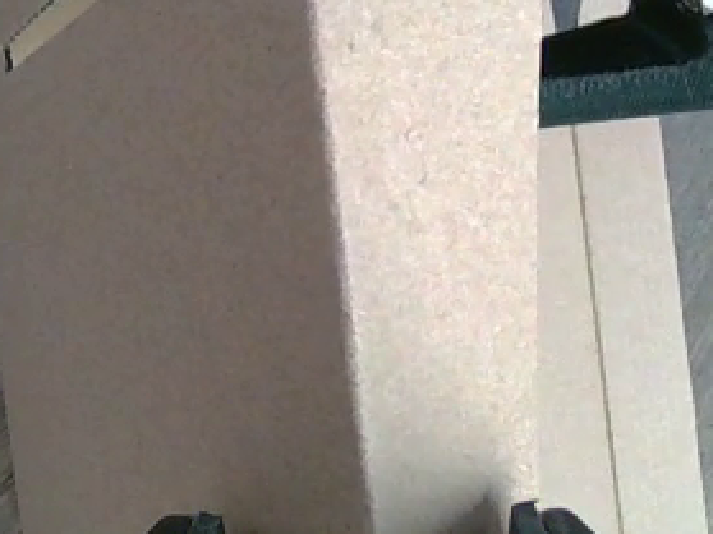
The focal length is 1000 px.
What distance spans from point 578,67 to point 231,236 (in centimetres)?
7.7

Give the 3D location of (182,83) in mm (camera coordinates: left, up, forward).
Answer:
(17, 18, 98)

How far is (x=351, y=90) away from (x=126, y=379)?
5.8 centimetres

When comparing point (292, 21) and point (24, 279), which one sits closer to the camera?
point (292, 21)

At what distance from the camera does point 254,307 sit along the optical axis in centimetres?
9.2

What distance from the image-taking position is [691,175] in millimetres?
320

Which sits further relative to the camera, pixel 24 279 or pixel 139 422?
pixel 24 279

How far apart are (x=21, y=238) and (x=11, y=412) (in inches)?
1.62

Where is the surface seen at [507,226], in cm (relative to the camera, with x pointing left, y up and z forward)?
(-1.4, 0.4, 9.0)

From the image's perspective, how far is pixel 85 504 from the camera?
0.477ft

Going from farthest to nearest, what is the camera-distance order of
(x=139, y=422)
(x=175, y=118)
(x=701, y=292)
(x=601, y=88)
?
(x=701, y=292)
(x=601, y=88)
(x=139, y=422)
(x=175, y=118)

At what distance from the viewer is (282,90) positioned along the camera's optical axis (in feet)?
0.270

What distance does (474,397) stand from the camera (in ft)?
0.289

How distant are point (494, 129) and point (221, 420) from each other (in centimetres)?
4.0

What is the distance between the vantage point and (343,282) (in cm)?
8.0

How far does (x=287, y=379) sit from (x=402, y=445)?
0.012 metres

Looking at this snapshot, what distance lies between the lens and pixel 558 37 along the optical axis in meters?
0.156

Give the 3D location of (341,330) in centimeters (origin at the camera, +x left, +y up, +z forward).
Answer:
(0.1, -0.5, 8.1)

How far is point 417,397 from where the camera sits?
0.278 feet

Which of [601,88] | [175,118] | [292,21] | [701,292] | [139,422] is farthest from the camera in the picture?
[701,292]

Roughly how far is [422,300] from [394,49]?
0.021 meters

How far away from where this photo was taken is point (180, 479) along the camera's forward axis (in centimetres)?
11.2
